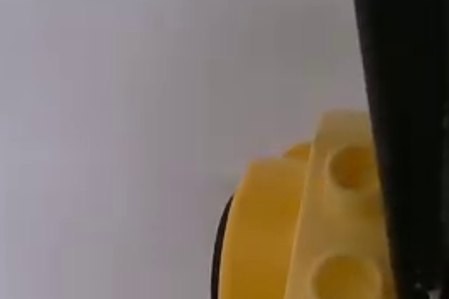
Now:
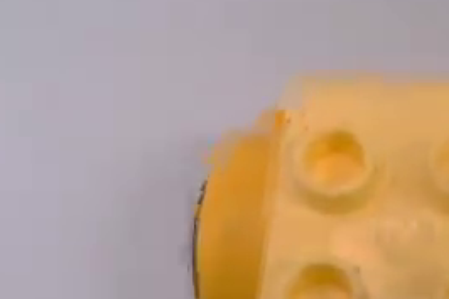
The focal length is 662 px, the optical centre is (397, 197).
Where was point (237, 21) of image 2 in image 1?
[85, 86]
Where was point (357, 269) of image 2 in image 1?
moved
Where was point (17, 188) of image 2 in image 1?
out of view
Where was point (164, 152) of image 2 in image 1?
out of view
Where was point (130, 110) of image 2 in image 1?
out of view
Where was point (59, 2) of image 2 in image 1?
out of view
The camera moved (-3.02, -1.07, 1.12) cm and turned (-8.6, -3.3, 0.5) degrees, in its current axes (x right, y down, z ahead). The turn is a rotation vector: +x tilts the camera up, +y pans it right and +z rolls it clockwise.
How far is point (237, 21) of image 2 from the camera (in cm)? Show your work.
Match in image 1: (85, 86)
Lens distortion: small
With the camera's turn undone = (85, 86) rotated by (8.6, 3.3, -0.5) degrees = (119, -13)
Shift in x = 119 − 237 = -118 px
Pixels from centre = 119 − 397 = -278 px
Depth = (focal length × move right − pixels from centre × move ahead) ÷ shift = (662 × (-3.02) − (-278) × 1.12) ÷ (-118) = (-1999.24 − (-311.36)) ÷ (-118) = -1687.88 ÷ (-118) = 14.3 cm
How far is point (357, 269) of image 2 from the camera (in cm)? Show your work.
Match in image 1: it moved, so can't triangulate
Depth ≈ 7.0 cm
